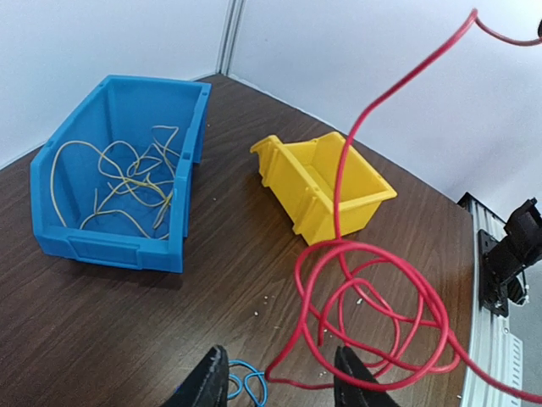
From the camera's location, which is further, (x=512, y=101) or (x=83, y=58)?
(x=512, y=101)

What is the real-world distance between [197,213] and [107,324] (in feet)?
0.56

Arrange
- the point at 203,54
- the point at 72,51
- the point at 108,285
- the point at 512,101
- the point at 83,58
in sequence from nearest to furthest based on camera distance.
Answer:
1. the point at 108,285
2. the point at 72,51
3. the point at 83,58
4. the point at 512,101
5. the point at 203,54

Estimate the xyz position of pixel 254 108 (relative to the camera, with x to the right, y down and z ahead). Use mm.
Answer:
(-50, -218, 573)

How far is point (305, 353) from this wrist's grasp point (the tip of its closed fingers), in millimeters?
189

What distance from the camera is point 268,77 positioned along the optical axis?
674 mm

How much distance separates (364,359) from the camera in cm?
26.5

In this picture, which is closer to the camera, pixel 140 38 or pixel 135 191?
pixel 135 191

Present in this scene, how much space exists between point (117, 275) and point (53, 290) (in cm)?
7.4

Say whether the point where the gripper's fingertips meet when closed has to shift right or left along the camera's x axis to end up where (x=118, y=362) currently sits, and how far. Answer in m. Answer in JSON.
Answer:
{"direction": "left", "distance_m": 0.143}

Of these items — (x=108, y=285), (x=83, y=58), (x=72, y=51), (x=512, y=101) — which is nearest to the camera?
(x=108, y=285)

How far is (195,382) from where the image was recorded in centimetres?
6.7

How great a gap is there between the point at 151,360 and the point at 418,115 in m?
0.63

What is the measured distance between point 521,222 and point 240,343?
1.429ft

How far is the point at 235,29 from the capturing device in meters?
0.63

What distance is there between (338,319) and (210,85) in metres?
0.33

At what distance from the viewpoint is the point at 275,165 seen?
373mm

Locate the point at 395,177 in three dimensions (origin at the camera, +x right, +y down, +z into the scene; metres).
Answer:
(0.232, -0.068, 0.533)

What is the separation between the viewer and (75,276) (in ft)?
0.79

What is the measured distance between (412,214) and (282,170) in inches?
10.07

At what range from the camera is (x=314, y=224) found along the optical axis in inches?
13.01

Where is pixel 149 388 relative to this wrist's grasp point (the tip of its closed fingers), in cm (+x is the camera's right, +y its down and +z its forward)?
(-11.2, 9.9, 10.4)

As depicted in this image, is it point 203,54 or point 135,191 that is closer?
point 135,191

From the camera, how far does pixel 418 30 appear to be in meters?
0.44

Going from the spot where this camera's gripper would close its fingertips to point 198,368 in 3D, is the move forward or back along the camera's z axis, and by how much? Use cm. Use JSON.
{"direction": "back", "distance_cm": 1.9}

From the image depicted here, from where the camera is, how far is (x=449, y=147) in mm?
542

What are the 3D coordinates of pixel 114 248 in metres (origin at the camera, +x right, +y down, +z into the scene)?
(-0.147, 0.032, 0.226)
